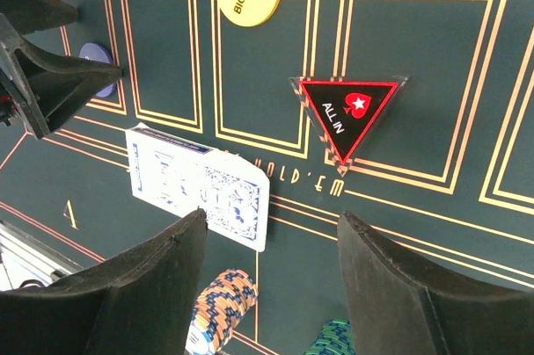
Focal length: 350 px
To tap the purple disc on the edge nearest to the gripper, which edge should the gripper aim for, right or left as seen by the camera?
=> right
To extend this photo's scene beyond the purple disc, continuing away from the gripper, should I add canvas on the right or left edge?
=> left
